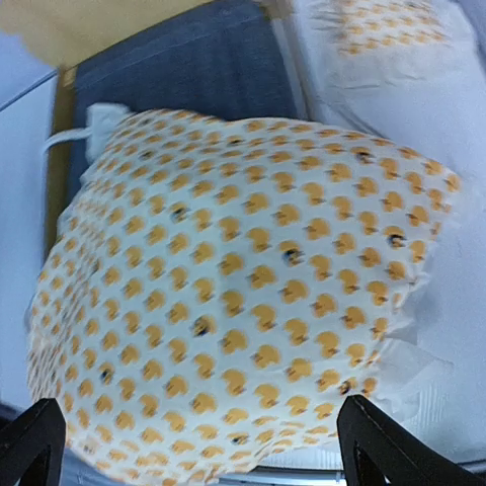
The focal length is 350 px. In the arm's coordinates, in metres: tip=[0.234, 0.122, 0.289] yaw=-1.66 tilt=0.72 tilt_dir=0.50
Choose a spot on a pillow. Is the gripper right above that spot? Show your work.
Pillow: pixel (234, 265)
Where the gripper would land: (294, 344)
Gap right in the picture ≈ -0.044 m
Gap up in the picture ≈ 0.054 m
Picture right, in the arm's axes = (cos(yaw), sin(yaw)) = (cos(-1.66), sin(-1.66)) = (-0.089, -0.996)
Picture up, in the arm's axes = (-sin(yaw), cos(yaw)) = (0.996, -0.089)
Move = gap right · picture right + gap up · picture up = -0.044 · (-0.089, -0.996) + 0.054 · (0.996, -0.089) = (0.058, 0.039) m
Target = tip + move = (0.234, 0.122) + (0.058, 0.039) = (0.292, 0.161) m
Distance to move = √(0.058² + 0.039²) = 0.070 m
Lined up (within 0.02 m)? 0.070 ≥ 0.02, so no
